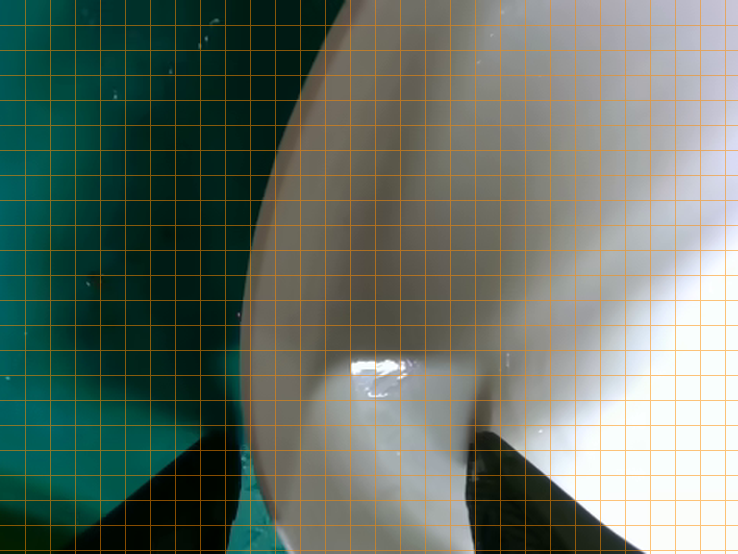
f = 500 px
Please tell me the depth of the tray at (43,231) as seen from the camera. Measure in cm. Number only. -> 7.9
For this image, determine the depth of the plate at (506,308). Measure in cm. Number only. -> 8.7
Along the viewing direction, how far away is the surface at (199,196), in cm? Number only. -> 7.8
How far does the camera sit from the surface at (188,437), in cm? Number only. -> 9.8
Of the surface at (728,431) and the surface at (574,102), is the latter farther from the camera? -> no
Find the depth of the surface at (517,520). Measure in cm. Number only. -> 7.0
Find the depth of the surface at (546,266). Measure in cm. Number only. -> 8.4
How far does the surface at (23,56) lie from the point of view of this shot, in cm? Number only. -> 6.8
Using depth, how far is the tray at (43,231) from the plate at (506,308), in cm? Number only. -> 7.8
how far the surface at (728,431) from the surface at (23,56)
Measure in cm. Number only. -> 14.0
